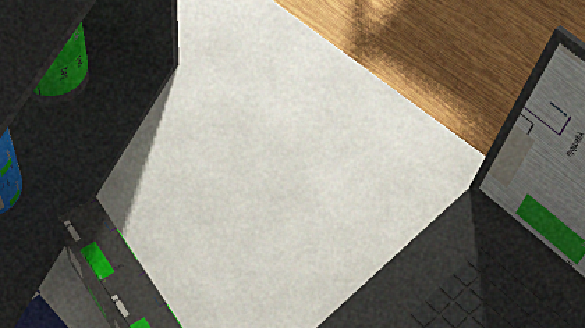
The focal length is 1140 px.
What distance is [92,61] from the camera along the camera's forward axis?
112.4 centimetres

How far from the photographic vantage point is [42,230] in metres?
1.029

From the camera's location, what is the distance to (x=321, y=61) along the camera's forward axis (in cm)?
115.8

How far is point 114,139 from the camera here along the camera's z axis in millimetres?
1081
